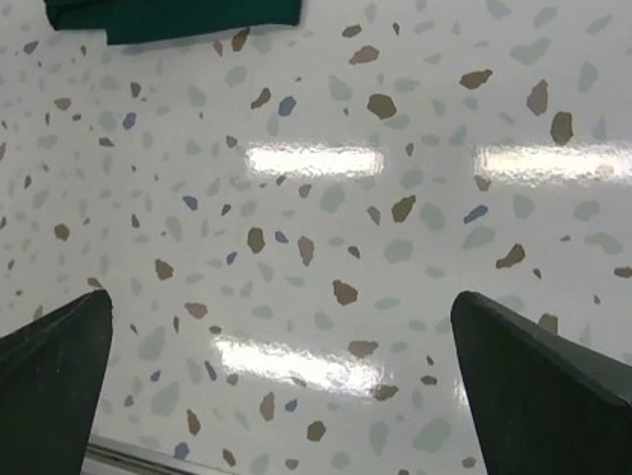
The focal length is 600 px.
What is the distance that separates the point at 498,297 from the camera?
366 mm

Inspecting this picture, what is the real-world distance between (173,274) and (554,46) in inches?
12.16

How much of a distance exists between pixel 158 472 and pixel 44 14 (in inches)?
16.33

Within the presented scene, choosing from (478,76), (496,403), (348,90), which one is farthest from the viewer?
(348,90)

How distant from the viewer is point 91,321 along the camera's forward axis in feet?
0.427

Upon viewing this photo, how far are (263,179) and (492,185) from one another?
15.9 cm

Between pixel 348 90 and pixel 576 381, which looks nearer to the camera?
pixel 576 381

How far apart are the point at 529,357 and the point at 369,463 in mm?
317

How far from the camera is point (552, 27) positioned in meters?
0.357

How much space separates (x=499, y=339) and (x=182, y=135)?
1.261 feet

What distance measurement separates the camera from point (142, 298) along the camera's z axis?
18.61 inches

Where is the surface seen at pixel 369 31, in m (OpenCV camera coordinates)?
(0.036, -0.140, 0.402)

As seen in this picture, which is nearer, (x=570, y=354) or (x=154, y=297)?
(x=570, y=354)

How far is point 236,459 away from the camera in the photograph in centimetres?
43.5

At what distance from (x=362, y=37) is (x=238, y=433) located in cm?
29.5

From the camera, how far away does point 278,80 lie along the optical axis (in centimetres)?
42.9

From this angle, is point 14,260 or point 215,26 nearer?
point 215,26

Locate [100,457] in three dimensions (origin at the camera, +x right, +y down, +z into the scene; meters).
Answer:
(-0.178, 0.182, 0.483)

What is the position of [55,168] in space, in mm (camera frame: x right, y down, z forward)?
(-232, -61, 516)

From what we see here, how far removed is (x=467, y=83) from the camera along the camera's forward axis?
14.80 inches

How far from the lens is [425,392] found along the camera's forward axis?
38.2 cm

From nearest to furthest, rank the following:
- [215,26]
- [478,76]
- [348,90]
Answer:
[478,76] → [348,90] → [215,26]

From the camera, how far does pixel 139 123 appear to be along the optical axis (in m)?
0.480
